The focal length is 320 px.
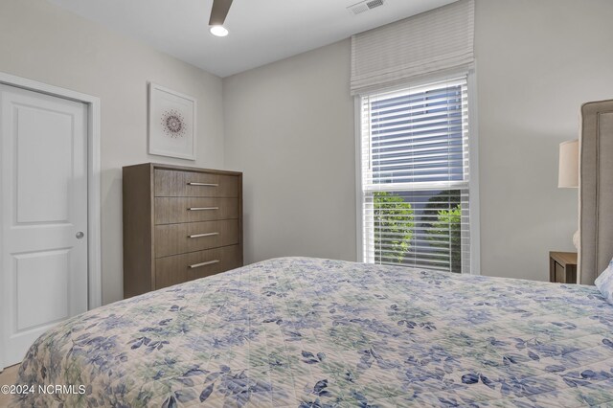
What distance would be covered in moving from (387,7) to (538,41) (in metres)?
1.11

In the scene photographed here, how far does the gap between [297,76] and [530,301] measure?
2.88m

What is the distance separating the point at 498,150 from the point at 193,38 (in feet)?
9.16

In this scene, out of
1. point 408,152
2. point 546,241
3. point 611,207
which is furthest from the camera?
point 408,152

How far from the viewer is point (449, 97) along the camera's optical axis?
2.58 meters

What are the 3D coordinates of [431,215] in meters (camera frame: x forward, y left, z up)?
(2.64, -1.04, -0.09)

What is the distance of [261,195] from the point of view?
3564 millimetres

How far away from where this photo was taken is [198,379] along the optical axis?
0.67m

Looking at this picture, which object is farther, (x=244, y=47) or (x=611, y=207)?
(x=244, y=47)

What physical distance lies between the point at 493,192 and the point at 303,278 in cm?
169

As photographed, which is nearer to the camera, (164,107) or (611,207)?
(611,207)

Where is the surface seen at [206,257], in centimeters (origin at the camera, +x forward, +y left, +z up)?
(303, 95, -51)

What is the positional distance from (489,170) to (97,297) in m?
3.32

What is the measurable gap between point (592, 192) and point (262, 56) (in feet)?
9.77

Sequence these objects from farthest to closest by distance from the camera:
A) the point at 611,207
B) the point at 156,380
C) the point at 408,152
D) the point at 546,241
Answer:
the point at 408,152 → the point at 546,241 → the point at 611,207 → the point at 156,380

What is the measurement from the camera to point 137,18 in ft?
8.64

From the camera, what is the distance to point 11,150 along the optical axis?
2.22 meters

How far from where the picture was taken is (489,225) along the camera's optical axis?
2383 mm

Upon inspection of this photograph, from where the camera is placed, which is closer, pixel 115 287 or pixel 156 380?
pixel 156 380

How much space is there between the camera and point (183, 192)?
2828 mm

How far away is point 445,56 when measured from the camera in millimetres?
2516

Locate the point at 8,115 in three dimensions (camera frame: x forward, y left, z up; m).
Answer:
(2.20, 2.07, 0.62)

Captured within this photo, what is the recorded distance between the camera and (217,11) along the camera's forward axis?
1.54 metres
